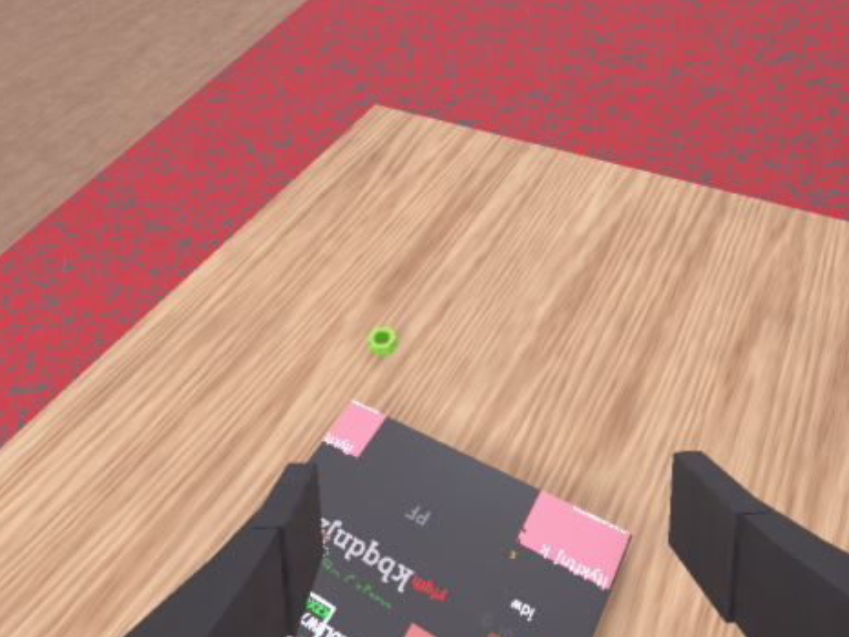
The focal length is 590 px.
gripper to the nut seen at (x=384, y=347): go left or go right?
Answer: left
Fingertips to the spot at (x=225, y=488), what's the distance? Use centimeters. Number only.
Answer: 19.0
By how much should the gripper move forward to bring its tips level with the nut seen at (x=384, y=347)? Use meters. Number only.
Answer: 0.186
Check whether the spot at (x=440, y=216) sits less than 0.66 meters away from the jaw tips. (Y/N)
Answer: Y
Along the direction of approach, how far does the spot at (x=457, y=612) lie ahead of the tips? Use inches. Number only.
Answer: 3.3
